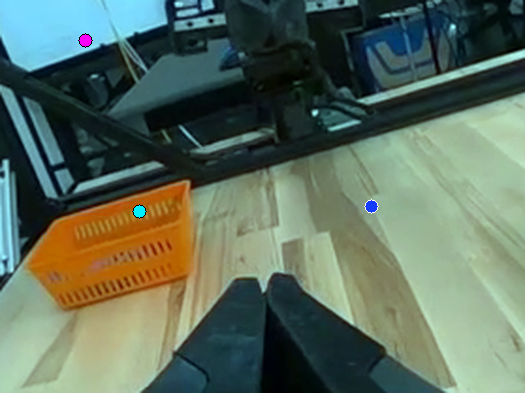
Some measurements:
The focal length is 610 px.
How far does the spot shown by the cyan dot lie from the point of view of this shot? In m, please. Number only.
0.622
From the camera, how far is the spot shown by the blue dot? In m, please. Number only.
0.578
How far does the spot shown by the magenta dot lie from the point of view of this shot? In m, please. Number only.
3.039
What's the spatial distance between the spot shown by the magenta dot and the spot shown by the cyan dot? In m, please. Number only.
2.664
